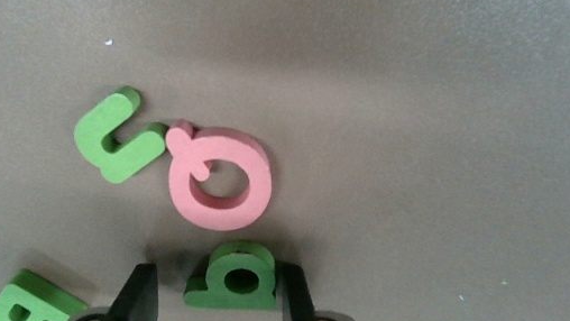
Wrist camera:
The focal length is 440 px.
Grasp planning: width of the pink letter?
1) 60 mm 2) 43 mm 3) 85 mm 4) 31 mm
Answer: 4
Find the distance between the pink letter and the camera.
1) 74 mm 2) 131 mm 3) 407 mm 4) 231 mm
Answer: 2
